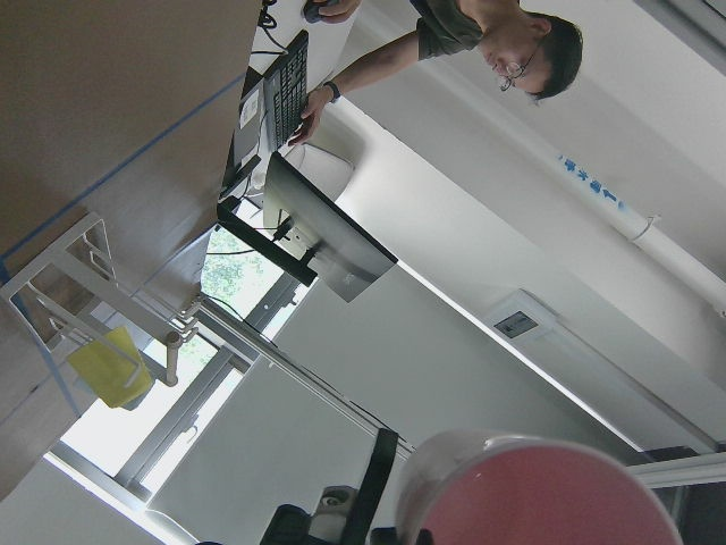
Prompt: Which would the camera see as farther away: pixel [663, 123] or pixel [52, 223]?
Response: Pixel [663, 123].

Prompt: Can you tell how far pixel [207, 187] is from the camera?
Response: ~3.0 ft.

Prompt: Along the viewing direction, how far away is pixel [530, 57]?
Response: ~4.6 ft.

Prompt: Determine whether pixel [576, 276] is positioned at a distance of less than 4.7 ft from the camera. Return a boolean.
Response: False

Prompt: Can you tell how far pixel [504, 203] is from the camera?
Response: ~7.8 ft.

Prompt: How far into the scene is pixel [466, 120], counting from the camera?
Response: ~8.0 ft.

